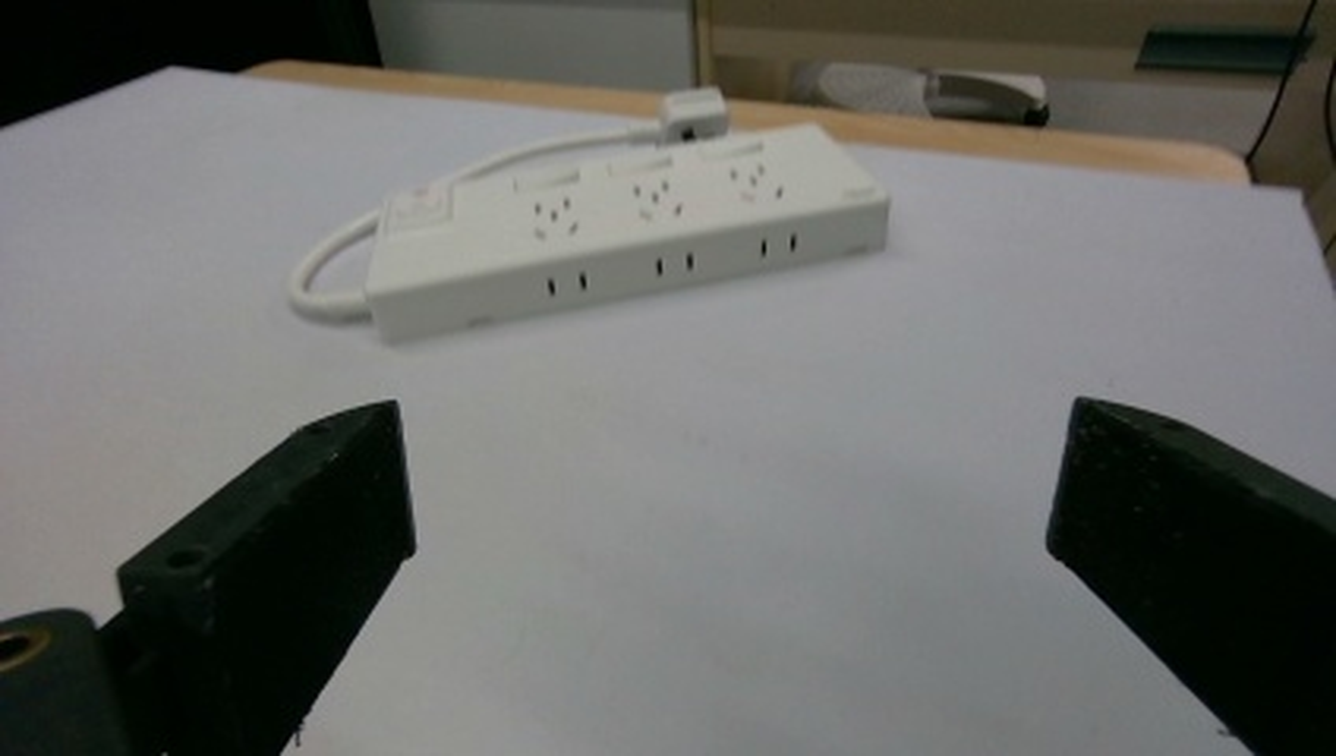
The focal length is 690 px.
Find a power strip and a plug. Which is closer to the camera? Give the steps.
Power strip: at (543, 240), depth ≈ 27.4 cm
Plug: at (694, 111), depth ≈ 34.7 cm
Compare the depths: 27.4 < 34.7
Answer: power strip
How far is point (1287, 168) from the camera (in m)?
1.382
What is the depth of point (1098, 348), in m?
0.238
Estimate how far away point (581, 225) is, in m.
0.281
